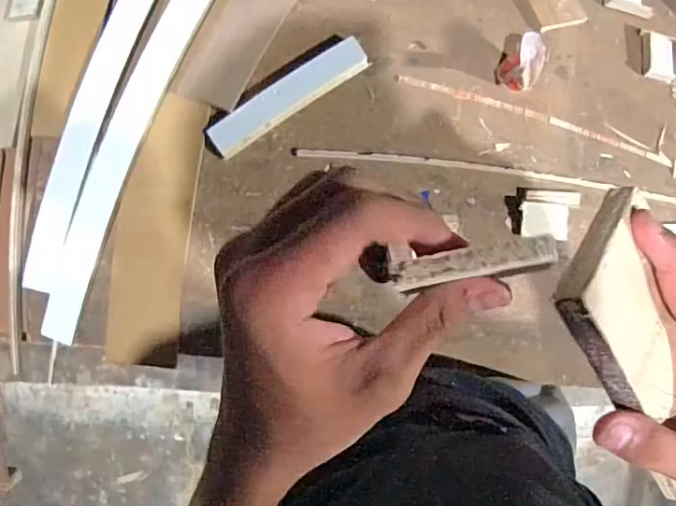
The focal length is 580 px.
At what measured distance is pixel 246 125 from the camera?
2.079ft

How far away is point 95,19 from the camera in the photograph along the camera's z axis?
1.986 ft

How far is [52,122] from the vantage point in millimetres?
602

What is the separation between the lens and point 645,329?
209 mm

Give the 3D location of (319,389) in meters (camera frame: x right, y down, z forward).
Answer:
(-0.007, 0.049, 0.203)

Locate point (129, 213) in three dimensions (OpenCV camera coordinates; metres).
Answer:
(-0.234, -0.051, 0.622)

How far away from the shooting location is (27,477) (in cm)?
120.0

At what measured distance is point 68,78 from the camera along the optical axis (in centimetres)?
60.3

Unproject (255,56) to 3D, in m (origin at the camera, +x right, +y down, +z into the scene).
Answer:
(-0.099, -0.226, 0.632)

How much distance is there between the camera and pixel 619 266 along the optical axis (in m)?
0.199

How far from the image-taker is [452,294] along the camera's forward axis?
0.689ft

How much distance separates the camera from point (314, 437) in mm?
213
